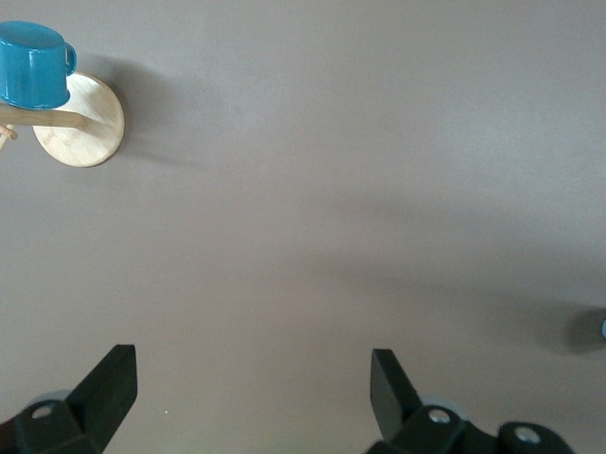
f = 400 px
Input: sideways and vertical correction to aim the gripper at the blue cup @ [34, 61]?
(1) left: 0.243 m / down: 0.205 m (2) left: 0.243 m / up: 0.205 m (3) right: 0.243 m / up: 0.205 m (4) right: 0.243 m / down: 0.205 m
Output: 2
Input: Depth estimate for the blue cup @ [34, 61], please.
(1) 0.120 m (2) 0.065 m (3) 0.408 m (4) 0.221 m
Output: 3
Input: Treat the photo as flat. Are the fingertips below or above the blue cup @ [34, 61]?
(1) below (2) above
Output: 1
